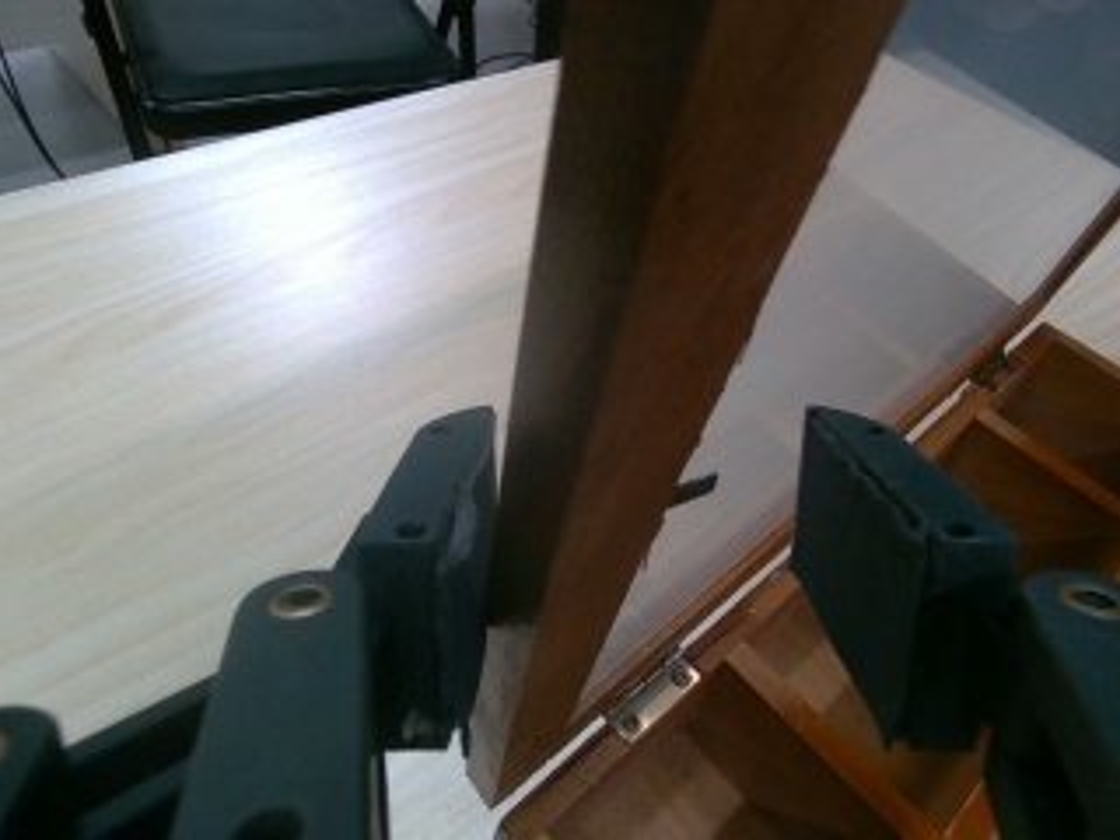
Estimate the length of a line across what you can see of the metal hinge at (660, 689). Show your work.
Physical size ≈ 2.3 cm
Edge pixels: (617, 733), (687, 663)
Size in pixels = √((687 - 617)² + (733 - 663)²) = 99 px
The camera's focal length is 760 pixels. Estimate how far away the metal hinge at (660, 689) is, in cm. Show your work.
Depth = focal length × physical size / size in pixels = 760 × 2.3 / 99 = 17.7 cm
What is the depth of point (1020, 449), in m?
0.236
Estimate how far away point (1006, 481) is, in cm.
24.3
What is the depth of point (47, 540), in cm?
22.9
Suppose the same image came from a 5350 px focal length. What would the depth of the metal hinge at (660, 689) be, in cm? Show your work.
Depth = focal length × physical size / size in pixels = 5350 × 2.3 / 99 = 124.3 cm
